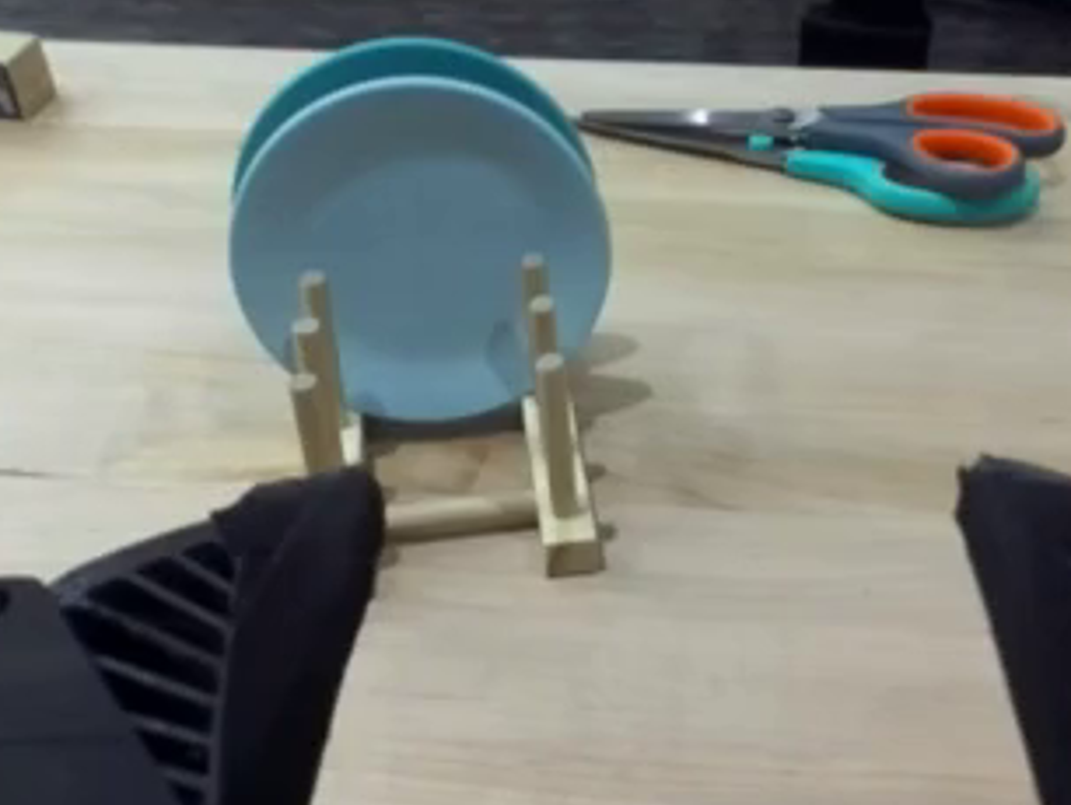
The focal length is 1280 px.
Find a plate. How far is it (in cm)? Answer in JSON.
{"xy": [418, 183], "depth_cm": 37.6}
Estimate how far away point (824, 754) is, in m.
0.332
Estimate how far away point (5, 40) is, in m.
0.592
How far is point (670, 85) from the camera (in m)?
0.625
